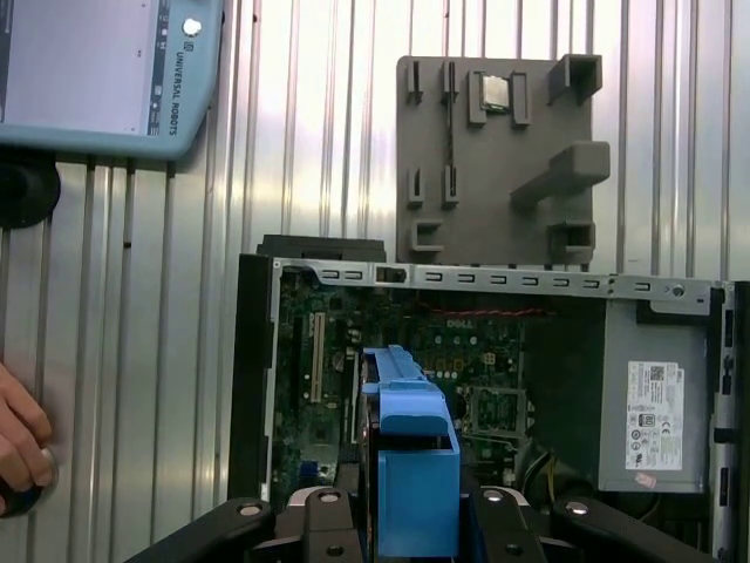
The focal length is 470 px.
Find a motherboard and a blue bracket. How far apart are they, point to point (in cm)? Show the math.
Motherboard: at (466, 346), depth ≈ 46.6 cm
Blue bracket: at (417, 480), depth ≈ 11.8 cm
Gap in the image plane ≈ 8.4 cm
Depth gap = 46.6 − 11.8 = 34.8 cm
Straight-line distance = √(gap in the image plane² + depth gap²) = √(8.4² + 34.8²) = 35.8 cm
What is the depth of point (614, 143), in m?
0.503
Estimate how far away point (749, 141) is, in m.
0.512
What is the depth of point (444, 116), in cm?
48.5
